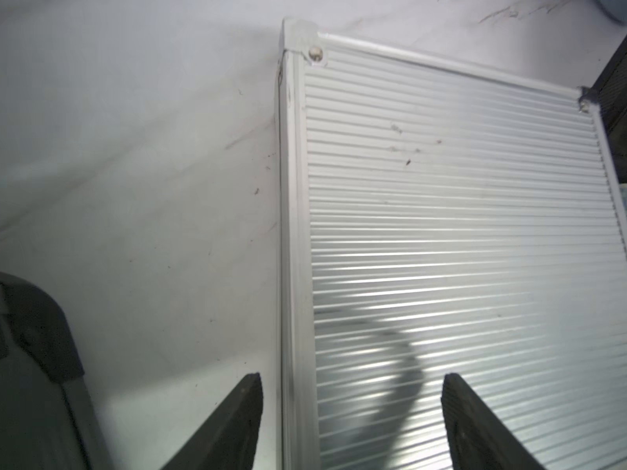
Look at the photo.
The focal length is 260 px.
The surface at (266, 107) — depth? 0.164 m or so.
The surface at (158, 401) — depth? 0.130 m or so.
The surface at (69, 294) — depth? 0.130 m or so.
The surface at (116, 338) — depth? 0.131 m or so.
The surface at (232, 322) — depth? 0.142 m or so.
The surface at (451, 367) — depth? 0.103 m or so.
